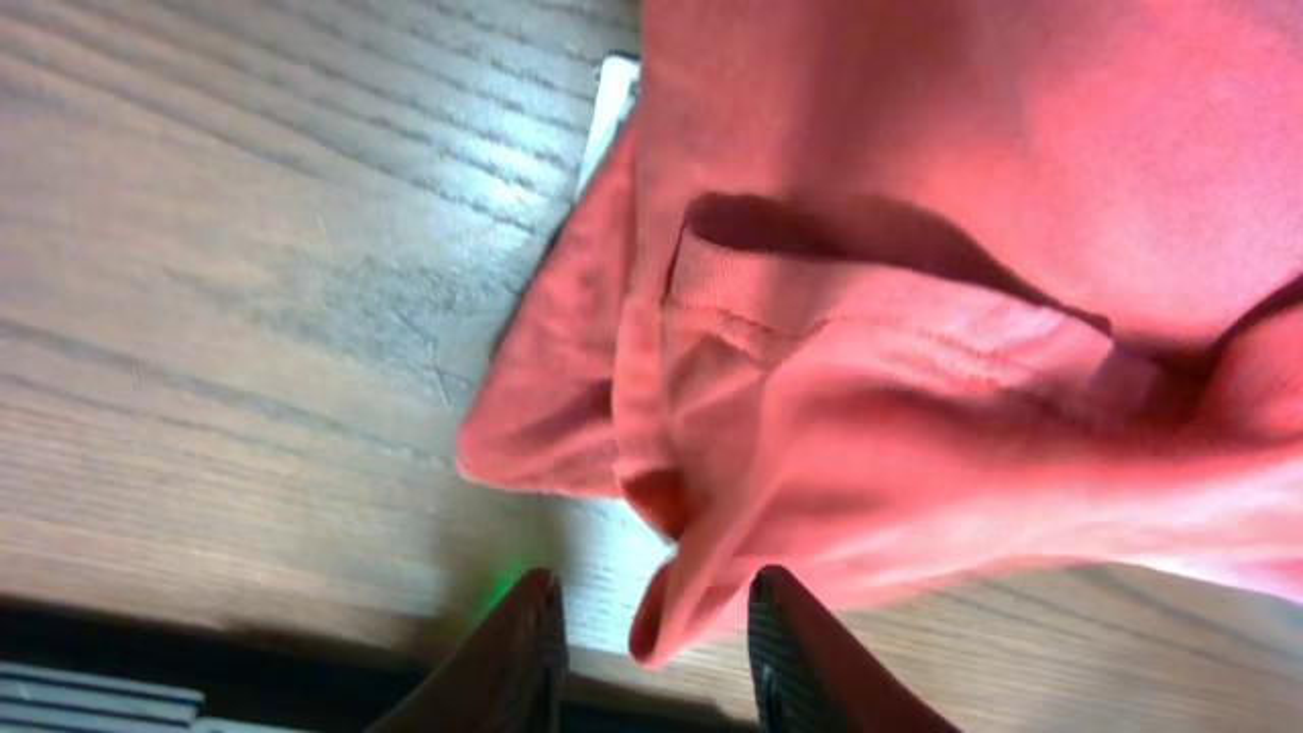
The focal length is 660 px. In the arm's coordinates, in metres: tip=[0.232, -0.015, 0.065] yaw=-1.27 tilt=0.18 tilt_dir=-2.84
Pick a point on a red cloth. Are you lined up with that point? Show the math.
Red cloth: pixel (902, 343)
Where the gripper would land: (654, 335)
Offset right in the picture ≈ 0.055 m
Offset up in the picture ≈ 0.002 m
Picture right, in the arm's axes = (cos(yaw), sin(yaw)) = (cos(-1.27), sin(-1.27)) = (0.296, -0.955)
Picture up, in the arm's axes = (-sin(yaw), cos(yaw)) = (0.955, 0.296)
Move = offset right × picture right + offset up × picture up = 0.055 × (0.296, -0.955) + 0.002 × (0.955, 0.296) = (0.018, -0.052) m
Goal = tip + move = (0.232, -0.015) + (0.018, -0.052) = (0.250, -0.067) m
Length of the move = √(0.018² + (-0.052)²) = 0.055 m
Lined up (within 0.02 m)? 0.055 ≥ 0.02, so no
